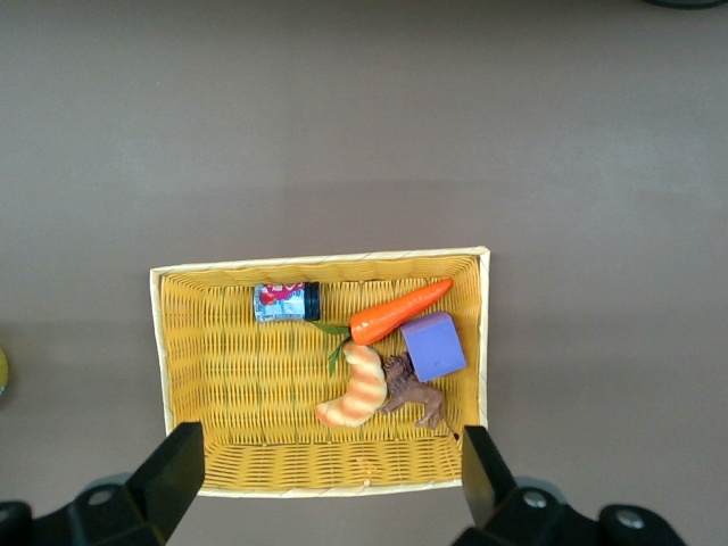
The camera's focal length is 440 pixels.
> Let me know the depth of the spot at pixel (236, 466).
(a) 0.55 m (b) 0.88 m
a
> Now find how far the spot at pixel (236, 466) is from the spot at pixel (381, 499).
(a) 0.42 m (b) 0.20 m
b
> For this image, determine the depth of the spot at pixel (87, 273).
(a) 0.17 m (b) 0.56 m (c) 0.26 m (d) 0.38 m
b
